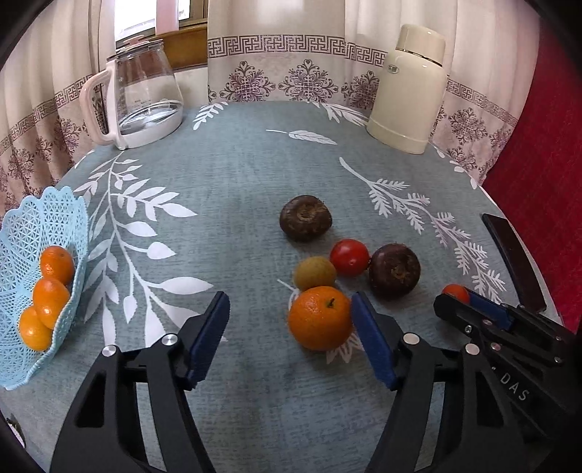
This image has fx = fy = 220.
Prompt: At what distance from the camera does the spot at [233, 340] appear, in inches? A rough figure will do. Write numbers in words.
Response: five inches

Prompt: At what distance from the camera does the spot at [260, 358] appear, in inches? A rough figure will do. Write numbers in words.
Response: five inches

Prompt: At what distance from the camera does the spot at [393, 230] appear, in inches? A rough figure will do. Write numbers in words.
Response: eight inches

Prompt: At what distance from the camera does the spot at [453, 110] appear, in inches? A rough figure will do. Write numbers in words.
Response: twenty-one inches

